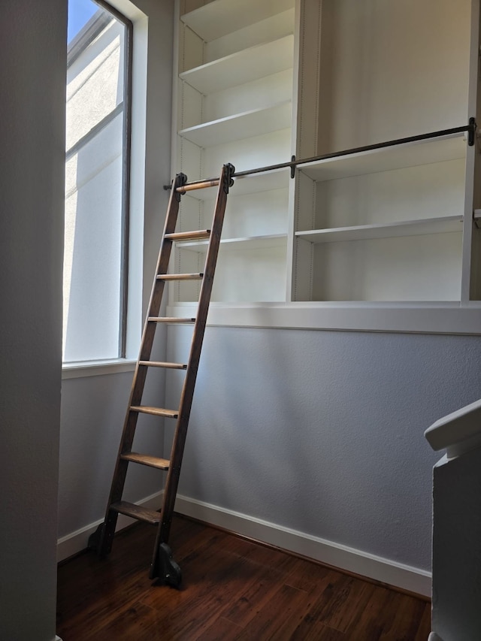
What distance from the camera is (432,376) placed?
1.83 metres

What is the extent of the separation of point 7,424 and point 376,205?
192 cm

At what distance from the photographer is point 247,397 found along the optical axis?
2338 millimetres

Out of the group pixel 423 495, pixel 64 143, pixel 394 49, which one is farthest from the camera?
pixel 394 49

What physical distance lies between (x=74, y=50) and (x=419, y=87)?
176 cm

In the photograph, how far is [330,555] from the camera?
6.77 feet

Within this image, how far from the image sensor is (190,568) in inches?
79.7

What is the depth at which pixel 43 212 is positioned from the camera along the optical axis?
1.37 meters

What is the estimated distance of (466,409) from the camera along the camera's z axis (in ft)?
1.68

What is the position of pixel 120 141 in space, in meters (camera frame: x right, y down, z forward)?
(-0.70, -1.05, 2.51)

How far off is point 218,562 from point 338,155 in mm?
2040

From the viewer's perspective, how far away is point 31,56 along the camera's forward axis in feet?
4.29

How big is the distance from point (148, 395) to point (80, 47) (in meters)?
1.93

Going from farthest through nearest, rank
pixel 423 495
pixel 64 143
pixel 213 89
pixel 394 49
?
pixel 213 89 → pixel 394 49 → pixel 423 495 → pixel 64 143

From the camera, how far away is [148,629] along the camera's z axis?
1.62 m

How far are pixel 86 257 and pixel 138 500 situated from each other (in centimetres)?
143

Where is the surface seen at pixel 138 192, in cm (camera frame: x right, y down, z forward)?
(-60, -75, 251)

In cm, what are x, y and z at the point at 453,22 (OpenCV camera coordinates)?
(101, -142, 203)

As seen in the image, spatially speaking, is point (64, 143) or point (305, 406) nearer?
point (64, 143)

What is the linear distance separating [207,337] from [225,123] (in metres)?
1.23

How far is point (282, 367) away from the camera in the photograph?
222cm

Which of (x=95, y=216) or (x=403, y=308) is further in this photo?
(x=95, y=216)

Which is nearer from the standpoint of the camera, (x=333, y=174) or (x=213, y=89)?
(x=333, y=174)
